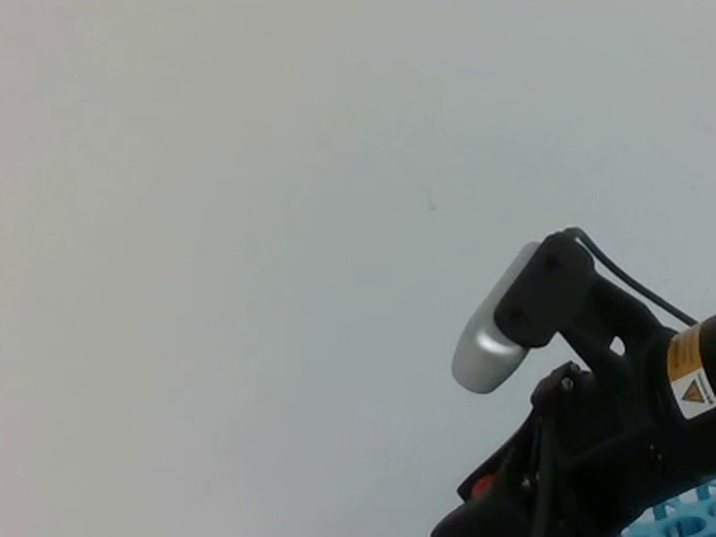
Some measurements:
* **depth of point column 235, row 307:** 63cm
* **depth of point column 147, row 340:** 62cm
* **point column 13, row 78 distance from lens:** 58cm
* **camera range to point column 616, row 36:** 68cm
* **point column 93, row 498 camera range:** 62cm
